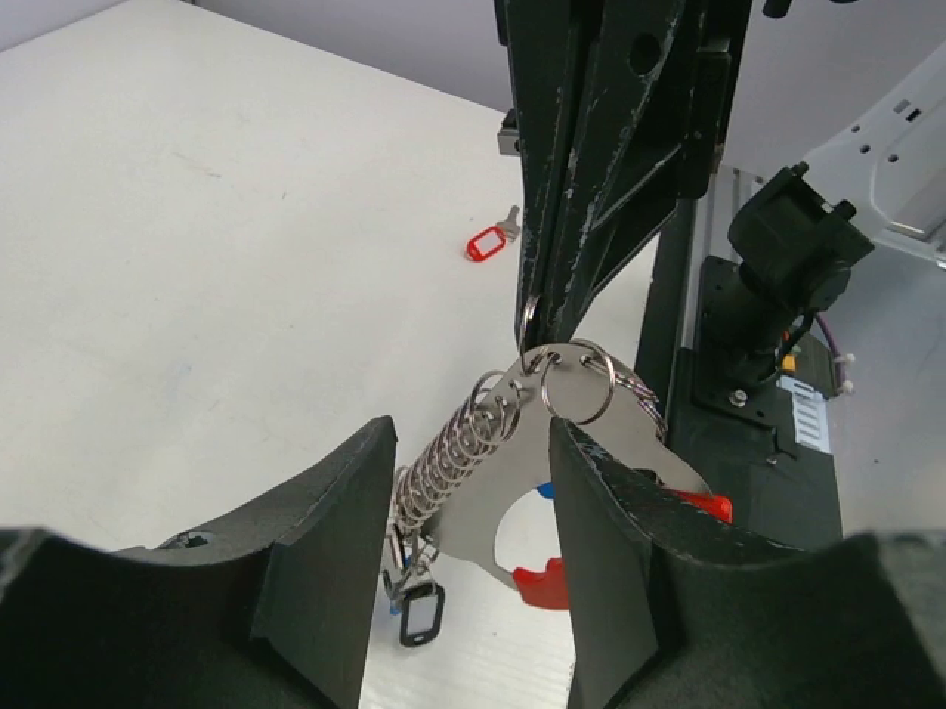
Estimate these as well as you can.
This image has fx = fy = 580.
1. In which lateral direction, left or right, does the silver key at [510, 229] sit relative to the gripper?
Right.
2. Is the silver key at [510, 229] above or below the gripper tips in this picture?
Above.
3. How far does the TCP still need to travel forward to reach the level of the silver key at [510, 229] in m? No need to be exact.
0.37 meters.
